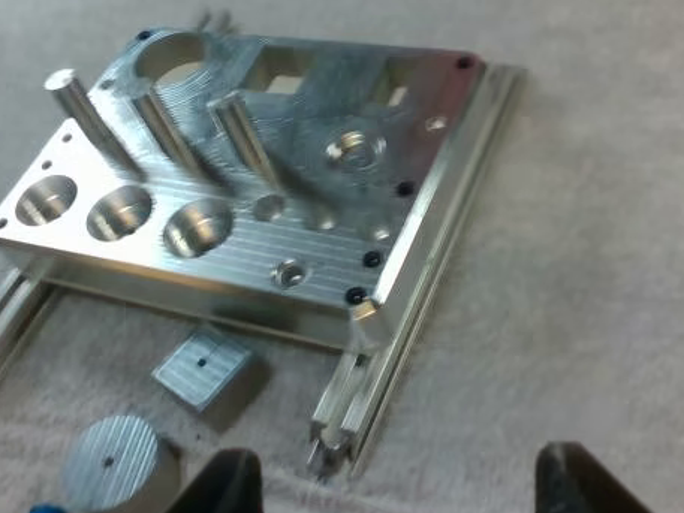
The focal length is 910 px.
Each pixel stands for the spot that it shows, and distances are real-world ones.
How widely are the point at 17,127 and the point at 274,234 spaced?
0.304 m

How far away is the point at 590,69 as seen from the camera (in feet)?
1.836

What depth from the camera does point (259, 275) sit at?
17.57 inches

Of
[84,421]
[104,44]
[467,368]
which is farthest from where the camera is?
[104,44]

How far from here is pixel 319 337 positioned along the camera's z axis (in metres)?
0.450

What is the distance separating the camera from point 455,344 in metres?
0.462

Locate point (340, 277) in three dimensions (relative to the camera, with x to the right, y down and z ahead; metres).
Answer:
(-0.001, 0.010, 0.434)

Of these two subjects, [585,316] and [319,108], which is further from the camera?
[319,108]

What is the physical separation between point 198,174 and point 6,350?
151 mm

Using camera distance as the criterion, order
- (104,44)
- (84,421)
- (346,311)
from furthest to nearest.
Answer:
(104,44), (84,421), (346,311)

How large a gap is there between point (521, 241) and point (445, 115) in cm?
7.9

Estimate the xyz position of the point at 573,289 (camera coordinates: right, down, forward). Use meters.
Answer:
(0.118, 0.017, 0.464)

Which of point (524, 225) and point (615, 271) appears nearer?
point (615, 271)

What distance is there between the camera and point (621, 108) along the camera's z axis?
20.96 inches

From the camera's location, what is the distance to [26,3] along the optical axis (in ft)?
2.567

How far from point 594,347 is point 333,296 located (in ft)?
0.425

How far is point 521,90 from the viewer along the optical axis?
0.562 metres

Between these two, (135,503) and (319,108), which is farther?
(319,108)

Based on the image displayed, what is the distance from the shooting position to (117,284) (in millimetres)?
497

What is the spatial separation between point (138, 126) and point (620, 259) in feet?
0.937

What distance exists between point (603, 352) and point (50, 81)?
1.105 ft

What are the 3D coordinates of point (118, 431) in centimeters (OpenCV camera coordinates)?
(-10.9, 8.6, 44.9)

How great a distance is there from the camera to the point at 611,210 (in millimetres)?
489
